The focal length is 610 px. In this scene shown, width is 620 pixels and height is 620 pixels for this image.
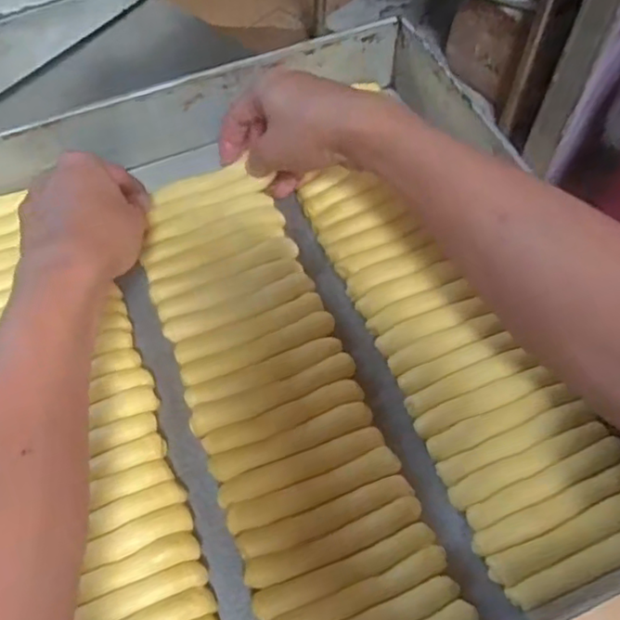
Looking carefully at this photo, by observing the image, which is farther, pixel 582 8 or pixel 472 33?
pixel 472 33

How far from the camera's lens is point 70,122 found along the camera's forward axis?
441mm

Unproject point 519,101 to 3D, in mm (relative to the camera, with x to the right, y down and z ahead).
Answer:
(495, -485, 1510)

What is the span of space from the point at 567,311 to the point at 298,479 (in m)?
0.170

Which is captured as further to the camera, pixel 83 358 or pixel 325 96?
pixel 325 96

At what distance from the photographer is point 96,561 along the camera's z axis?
31.5 cm

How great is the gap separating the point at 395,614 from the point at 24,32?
1.996 feet

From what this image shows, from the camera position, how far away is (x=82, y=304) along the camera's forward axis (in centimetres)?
30.3

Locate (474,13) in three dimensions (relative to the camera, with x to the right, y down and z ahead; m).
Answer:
(0.405, -0.722, 1.592)

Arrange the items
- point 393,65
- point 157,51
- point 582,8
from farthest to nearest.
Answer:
point 582,8 → point 157,51 → point 393,65

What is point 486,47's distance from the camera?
1.608 m

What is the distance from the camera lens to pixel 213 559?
1.104ft

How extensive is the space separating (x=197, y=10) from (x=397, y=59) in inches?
70.36

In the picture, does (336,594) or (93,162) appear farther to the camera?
(93,162)

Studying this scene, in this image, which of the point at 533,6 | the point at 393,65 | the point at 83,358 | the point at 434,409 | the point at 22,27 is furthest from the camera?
the point at 533,6

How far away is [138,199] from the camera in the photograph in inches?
17.16

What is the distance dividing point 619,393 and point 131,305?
0.303 metres

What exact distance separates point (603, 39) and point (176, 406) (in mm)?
1246

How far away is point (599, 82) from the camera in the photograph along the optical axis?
1376 millimetres

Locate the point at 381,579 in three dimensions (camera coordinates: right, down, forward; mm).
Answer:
(38, 145, 314)

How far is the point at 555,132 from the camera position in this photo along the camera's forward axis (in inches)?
57.09

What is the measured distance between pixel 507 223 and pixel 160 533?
0.812ft

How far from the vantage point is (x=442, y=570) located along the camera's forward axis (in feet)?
1.046
